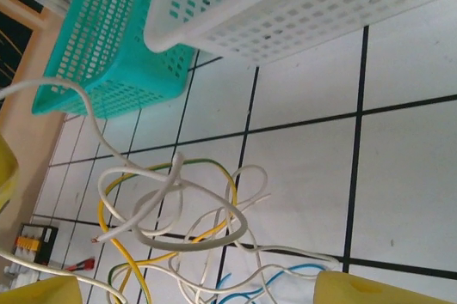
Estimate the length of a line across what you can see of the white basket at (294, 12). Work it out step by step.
True size ≈ 19.0 cm
Opposite edges: (150, 10), (404, 10)
Size in the image = 404 − 150 = 254 px
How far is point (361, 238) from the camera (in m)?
0.205
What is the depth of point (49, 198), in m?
0.623
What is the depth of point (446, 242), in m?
0.173
